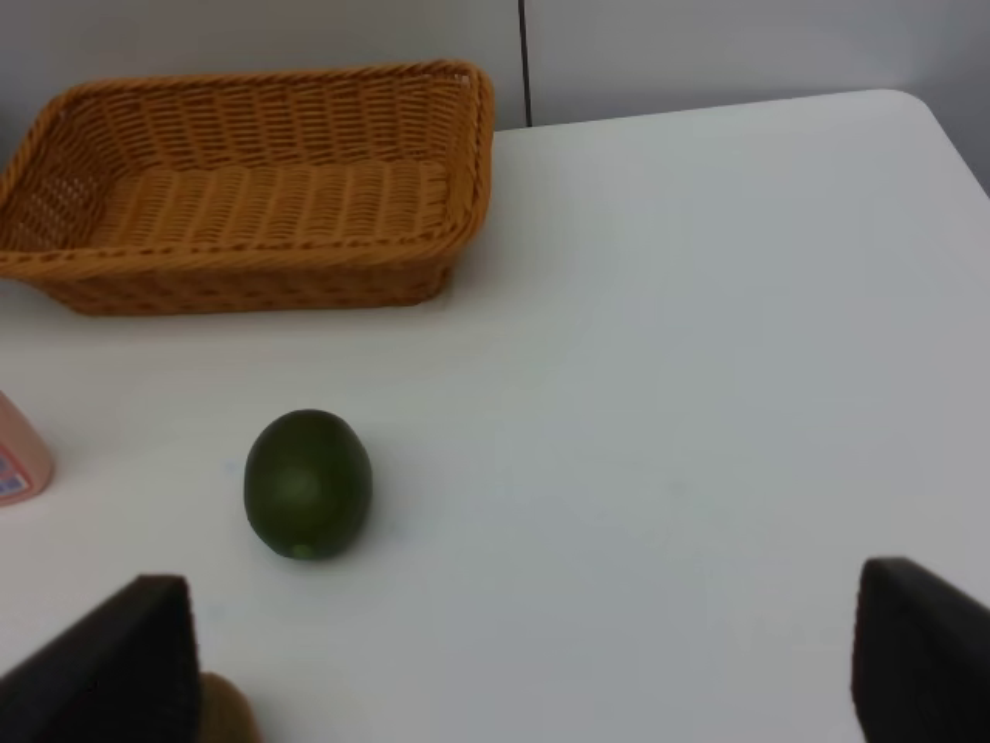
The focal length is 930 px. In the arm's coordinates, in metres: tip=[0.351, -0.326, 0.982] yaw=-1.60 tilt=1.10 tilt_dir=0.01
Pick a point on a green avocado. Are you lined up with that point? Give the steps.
Green avocado: pixel (307, 482)
Where the gripper would land if lowered straight down: below the picture
Error right in the picture ≈ -0.102 m
Error up in the picture ≈ 0.176 m
Picture right, in the arm's axes = (cos(yaw), sin(yaw)) = (cos(-1.60), sin(-1.60)) = (-0.029, -1.000)
Picture up, in the arm's axes = (-sin(yaw), cos(yaw)) = (1.000, -0.029)
Move = error right * picture right + error up * picture up = -0.102 * (-0.029, -1.000) + 0.176 * (1.000, -0.029) = (0.179, 0.097) m
New position = tip + move = (0.351, -0.326) + (0.179, 0.097) = (0.530, -0.229) m
Length of the move = sqrt(0.179^2 + 0.097^2) = 0.204 m
Lined up (within 0.02 m)? 0.204 >= 0.02, so no
